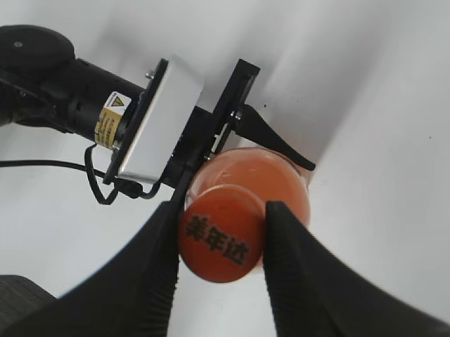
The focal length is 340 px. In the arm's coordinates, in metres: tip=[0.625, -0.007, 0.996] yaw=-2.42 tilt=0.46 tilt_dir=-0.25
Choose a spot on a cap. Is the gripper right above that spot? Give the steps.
Cap: pixel (221, 242)
Spot straight below the gripper: (223, 229)
Error right in the picture ~ 0.003 m
Error up in the picture ~ -0.001 m
Picture right, in the arm's axes = (cos(yaw), sin(yaw)) = (cos(-2.42), sin(-2.42)) = (-0.751, -0.661)
Picture up, in the arm's axes = (-sin(yaw), cos(yaw)) = (0.661, -0.751)
Move = error right * picture right + error up * picture up = 0.003 * (-0.751, -0.661) + (-0.001) * (0.661, -0.751) = (-0.003, -0.001) m
New position = tip + move = (0.625, -0.007) + (-0.003, -0.001) = (0.622, -0.008) m
Length of the move = sqrt((-0.003)**2 + (-0.001)**2) = 0.003 m
Lined up (within 0.02 m)? 0.003 < 0.02, so yes
